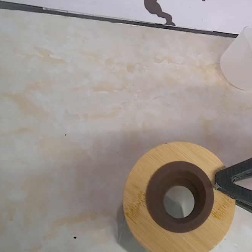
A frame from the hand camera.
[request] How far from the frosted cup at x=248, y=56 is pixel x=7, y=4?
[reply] About 43 cm.
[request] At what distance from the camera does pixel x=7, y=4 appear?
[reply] Its depth is about 53 cm.
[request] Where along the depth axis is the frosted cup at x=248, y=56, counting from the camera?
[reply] The depth is 45 cm.
